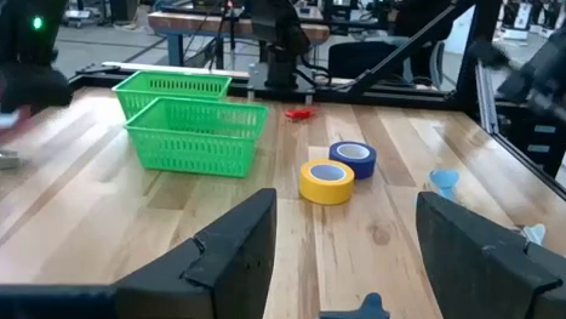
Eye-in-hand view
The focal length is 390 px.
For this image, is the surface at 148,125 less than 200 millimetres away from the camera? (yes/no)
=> no
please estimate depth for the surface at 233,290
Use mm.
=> approx. 67 millimetres
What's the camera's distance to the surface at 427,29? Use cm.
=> approx. 71.4 centimetres
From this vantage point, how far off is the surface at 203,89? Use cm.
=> approx. 65.9 centimetres
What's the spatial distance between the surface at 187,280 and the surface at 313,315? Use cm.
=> approx. 26.1 centimetres
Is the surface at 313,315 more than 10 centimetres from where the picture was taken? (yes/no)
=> yes
